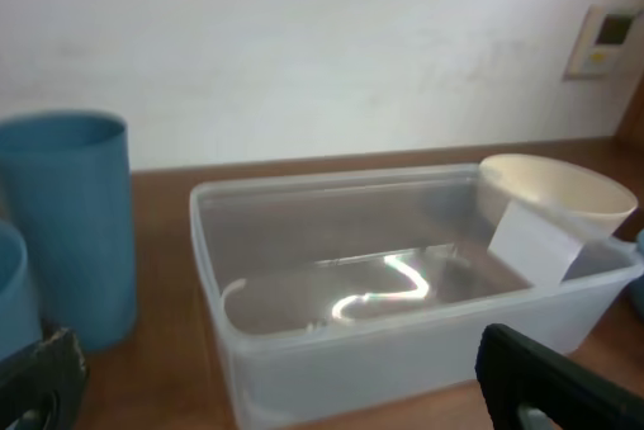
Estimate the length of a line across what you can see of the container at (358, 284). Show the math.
Physical size ≈ 19.8 cm
Opposite edges: (398, 170), (449, 385)
Size in pixels = √((449 - 398)² + (385 - 170)²) = 221 px
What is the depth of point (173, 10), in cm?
52.7
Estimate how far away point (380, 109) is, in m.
0.70
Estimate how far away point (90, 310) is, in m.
0.30
